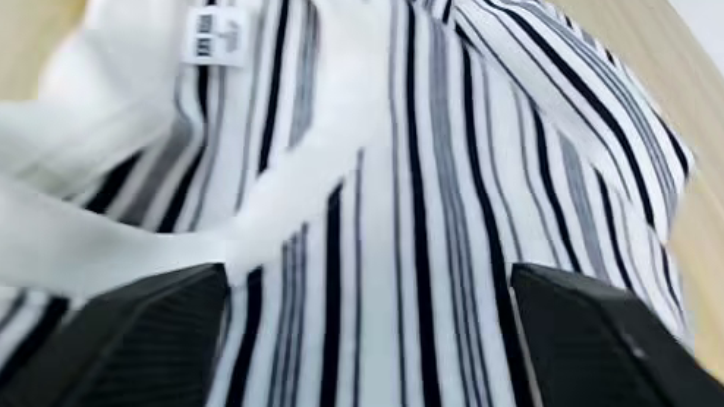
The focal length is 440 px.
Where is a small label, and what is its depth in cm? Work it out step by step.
Position in the image: (217, 32)
Opposite edges: (187, 35), (243, 37)
Size in pixels = sqrt((243 - 187)^2 + (37 - 35)^2) = 56 px
Real size: about 1.8 cm
Distance = focal length * real size / size in pixels = 440 * 1.8 / 56 = 14.1 cm
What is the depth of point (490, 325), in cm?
11.7
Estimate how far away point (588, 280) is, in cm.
8.4
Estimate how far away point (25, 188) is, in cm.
9.8
